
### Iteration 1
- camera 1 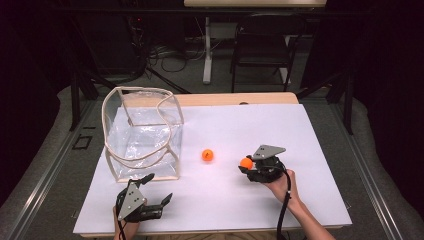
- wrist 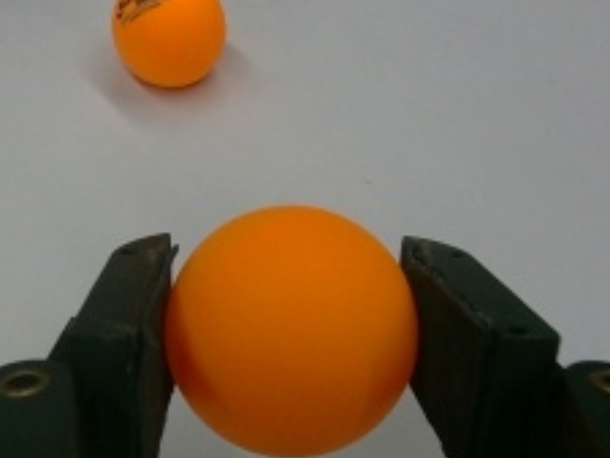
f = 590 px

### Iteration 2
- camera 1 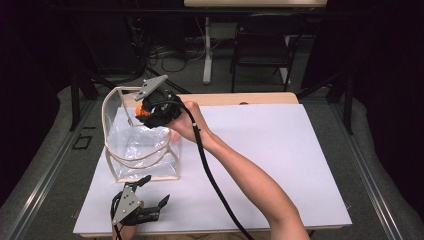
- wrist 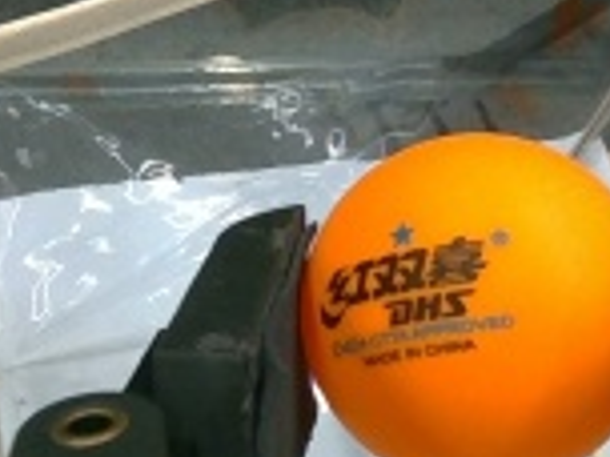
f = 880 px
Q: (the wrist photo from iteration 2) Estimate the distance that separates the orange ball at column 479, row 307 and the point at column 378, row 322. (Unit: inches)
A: 0.3 inches.
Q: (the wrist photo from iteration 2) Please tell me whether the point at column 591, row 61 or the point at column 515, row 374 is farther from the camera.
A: The point at column 591, row 61.
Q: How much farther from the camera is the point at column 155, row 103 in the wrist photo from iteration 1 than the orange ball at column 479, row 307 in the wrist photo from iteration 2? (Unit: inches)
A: 5.6 inches.
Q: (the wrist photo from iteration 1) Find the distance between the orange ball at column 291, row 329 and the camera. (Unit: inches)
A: 2.7 inches.
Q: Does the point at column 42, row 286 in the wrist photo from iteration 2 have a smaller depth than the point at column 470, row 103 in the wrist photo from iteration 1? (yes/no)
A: No.
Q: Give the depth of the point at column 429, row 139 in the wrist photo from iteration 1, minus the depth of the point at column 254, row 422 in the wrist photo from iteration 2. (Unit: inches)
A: 6.0 inches.
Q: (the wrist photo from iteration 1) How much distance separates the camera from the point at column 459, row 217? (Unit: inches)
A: 8.0 inches.
